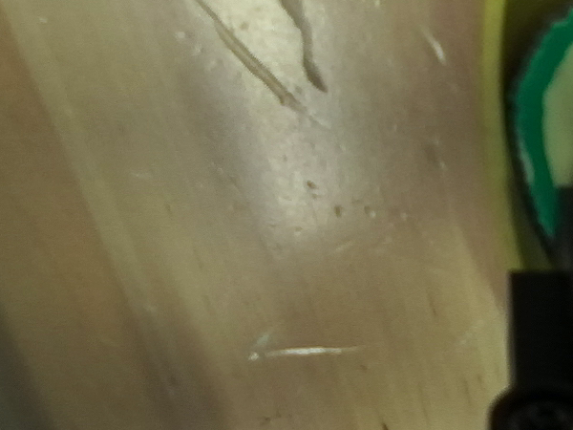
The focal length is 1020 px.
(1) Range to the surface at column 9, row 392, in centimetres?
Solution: 22.1 centimetres
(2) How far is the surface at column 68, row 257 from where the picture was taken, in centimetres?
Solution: 20.0 centimetres
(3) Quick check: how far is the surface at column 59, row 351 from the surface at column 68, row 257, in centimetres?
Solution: 2.3 centimetres
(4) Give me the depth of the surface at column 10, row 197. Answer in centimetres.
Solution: 19.7 centimetres
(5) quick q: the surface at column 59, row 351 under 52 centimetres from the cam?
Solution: yes
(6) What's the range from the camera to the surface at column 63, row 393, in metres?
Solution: 0.217 metres
